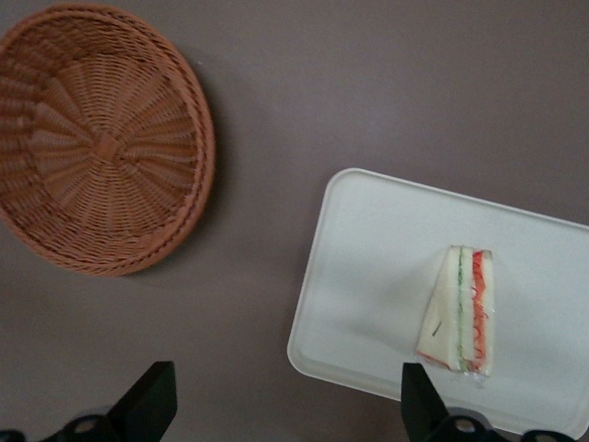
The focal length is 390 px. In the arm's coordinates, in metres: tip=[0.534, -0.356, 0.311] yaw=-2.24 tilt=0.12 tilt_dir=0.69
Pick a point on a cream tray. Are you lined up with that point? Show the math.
Cream tray: pixel (368, 258)
Where the gripper would land: (337, 251)
Error right in the image ≈ 0.037 m
Error up in the image ≈ -0.009 m
Image right, in the arm's axes = (cos(yaw), sin(yaw)) = (cos(-2.24), sin(-2.24)) = (-0.620, -0.784)
Image up, in the arm's axes = (-sin(yaw), cos(yaw)) = (0.784, -0.620)
Move = error right × image right + error up × image up = 0.037 × (-0.620, -0.784) + (-0.009) × (0.784, -0.620) = (-0.030, -0.023) m
Target = tip + move = (0.534, -0.356) + (-0.030, -0.023) = (0.504, -0.379) m
Distance to move = √((-0.030)² + (-0.023)²) = 0.038 m
Lined up (within 0.02 m)? 0.038 ≥ 0.02, so no
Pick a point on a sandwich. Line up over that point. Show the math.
Sandwich: pixel (462, 313)
Where the gripper would land: (337, 251)
Error right in the image ≈ 0.145 m
Error up in the image ≈ -0.069 m
Image right, in the arm's axes = (cos(yaw), sin(yaw)) = (cos(-2.24), sin(-2.24)) = (-0.620, -0.784)
Image up, in the arm's axes = (-sin(yaw), cos(yaw)) = (0.784, -0.620)
Move = error right × image right + error up × image up = 0.145 × (-0.620, -0.784) + (-0.069) × (0.784, -0.620) = (-0.144, -0.071) m
Target = tip + move = (0.534, -0.356) + (-0.144, -0.071) = (0.390, -0.427) m
Distance to move = √((-0.144)² + (-0.071)²) = 0.161 m
Lined up before moving (within 0.02 m)? 0.161 ≥ 0.02, so no
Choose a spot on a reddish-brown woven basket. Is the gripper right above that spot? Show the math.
Reddish-brown woven basket: pixel (100, 139)
Where the gripper would land: (337, 251)
Error right in the image ≈ -0.283 m
Error up in the image ≈ 0.136 m
Image right, in the arm's axes = (cos(yaw), sin(yaw)) = (cos(-2.24), sin(-2.24)) = (-0.620, -0.784)
Image up, in the arm's axes = (-sin(yaw), cos(yaw)) = (0.784, -0.620)
Move = error right × image right + error up × image up = -0.283 × (-0.620, -0.784) + 0.136 × (0.784, -0.620) = (0.282, 0.138) m
Target = tip + move = (0.534, -0.356) + (0.282, 0.138) = (0.816, -0.218) m
Distance to move = √(0.282² + 0.138²) = 0.314 m
Lined up (within 0.02 m)? 0.314 ≥ 0.02, so no
